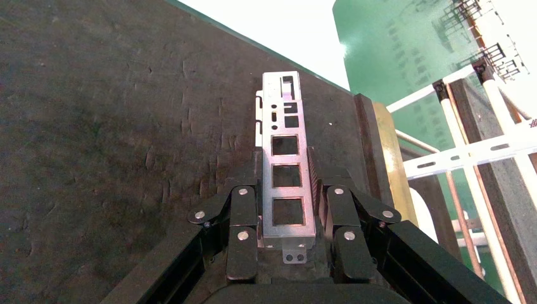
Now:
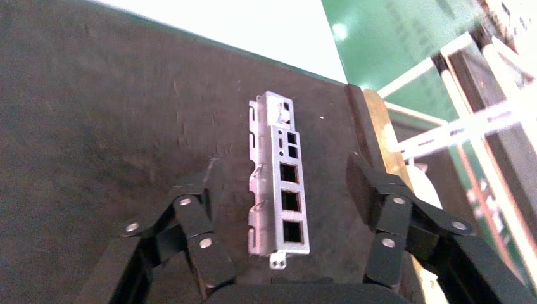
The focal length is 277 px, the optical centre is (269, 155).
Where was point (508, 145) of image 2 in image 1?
[499, 179]
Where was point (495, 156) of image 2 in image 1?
[486, 188]
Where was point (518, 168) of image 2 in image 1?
[507, 202]
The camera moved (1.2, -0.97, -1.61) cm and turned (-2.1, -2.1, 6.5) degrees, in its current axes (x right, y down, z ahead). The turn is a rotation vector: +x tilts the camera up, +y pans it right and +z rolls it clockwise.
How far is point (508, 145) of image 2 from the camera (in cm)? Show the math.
Match in image 1: (499, 179)
Lens distortion: small
With the camera's turn undone = (499, 179) rotated by (2.1, 2.1, -6.5) degrees = (517, 142)
Shift in x = 517 - 508 = 9 px, too small to triangulate
Estimated depth ≈ 74.9 cm
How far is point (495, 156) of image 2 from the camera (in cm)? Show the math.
Match in image 1: (486, 188)
Lens distortion: small
With the camera's turn undone = (486, 188) rotated by (2.1, 2.1, -6.5) degrees = (504, 153)
Shift in x = 504 - 495 = 9 px, too small to triangulate
Estimated depth ≈ 73.9 cm
